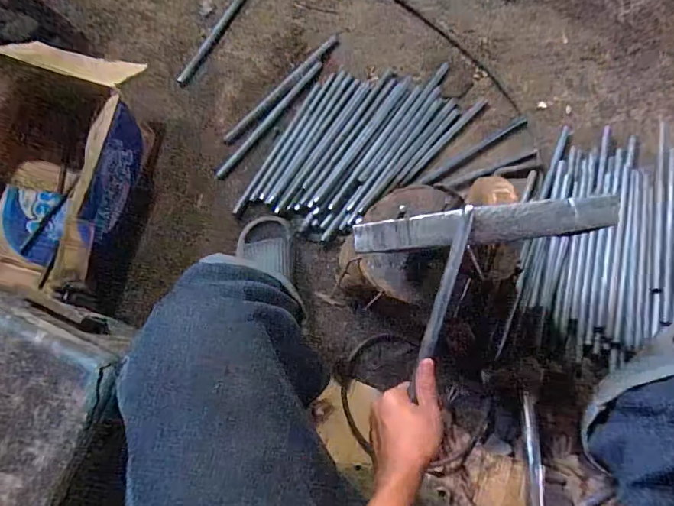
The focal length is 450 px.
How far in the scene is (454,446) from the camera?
2.547ft

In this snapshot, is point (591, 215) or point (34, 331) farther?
point (591, 215)

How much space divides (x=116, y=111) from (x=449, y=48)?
0.69 meters

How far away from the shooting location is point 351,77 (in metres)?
0.96

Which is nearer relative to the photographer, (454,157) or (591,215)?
(591,215)

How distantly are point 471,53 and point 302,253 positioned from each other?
577 mm

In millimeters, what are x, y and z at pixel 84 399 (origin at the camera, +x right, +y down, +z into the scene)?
(-250, 145, 446)

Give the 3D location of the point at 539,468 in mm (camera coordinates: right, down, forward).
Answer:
(328, 348, 727)

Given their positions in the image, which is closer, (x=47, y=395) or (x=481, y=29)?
(x=47, y=395)

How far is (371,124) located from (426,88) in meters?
0.15

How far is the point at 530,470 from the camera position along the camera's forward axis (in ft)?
2.38

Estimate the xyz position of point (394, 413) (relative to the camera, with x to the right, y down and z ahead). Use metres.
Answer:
(0.064, 0.179, 0.502)

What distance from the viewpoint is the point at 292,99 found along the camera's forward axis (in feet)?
3.15

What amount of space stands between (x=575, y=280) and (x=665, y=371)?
0.22 m

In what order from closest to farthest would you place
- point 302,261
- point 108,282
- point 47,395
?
point 47,395, point 108,282, point 302,261

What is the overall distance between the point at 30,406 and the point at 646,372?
0.79 meters

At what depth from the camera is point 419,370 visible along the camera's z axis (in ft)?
1.68

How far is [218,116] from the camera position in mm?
949

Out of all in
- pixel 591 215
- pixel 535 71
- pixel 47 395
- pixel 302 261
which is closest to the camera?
pixel 47 395

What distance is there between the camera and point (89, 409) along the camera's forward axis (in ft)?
1.47

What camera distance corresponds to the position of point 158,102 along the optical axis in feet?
3.02

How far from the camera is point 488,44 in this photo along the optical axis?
3.238 ft

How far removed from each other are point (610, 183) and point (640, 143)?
0.15m
